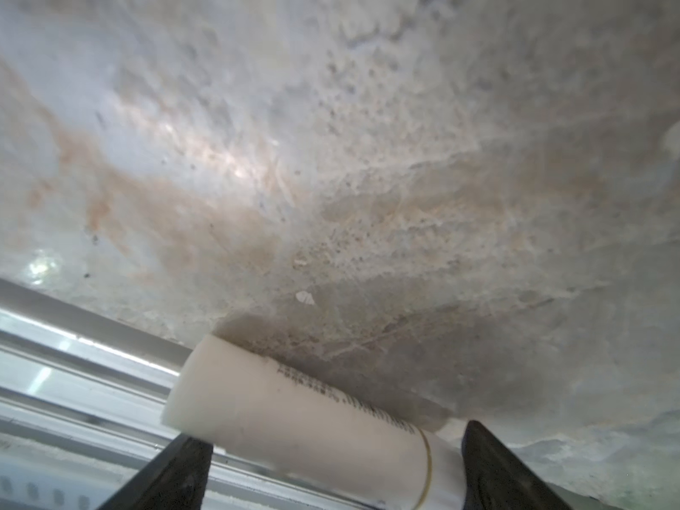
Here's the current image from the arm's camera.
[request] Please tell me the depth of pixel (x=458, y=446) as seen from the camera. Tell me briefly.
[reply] The range from the camera to pixel (x=458, y=446) is 10.9 centimeters.
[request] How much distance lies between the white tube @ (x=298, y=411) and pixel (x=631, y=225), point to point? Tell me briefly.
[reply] The straight-line distance between the white tube @ (x=298, y=411) and pixel (x=631, y=225) is 8.8 centimeters.
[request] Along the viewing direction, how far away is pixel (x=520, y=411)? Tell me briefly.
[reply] Pixel (x=520, y=411) appears at a camera distance of 9.8 centimeters.
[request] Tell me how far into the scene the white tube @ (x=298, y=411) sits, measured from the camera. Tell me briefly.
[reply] The distance between the lens and the white tube @ (x=298, y=411) is 7.3 centimeters.
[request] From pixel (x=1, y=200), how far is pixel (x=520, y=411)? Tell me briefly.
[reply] The vector from pixel (x=1, y=200) to pixel (x=520, y=411) has a length of 15.8 centimeters.
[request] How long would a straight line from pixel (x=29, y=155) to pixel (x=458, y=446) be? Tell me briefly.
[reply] The real-world distance between pixel (x=29, y=155) and pixel (x=458, y=446) is approximately 15.2 centimeters.
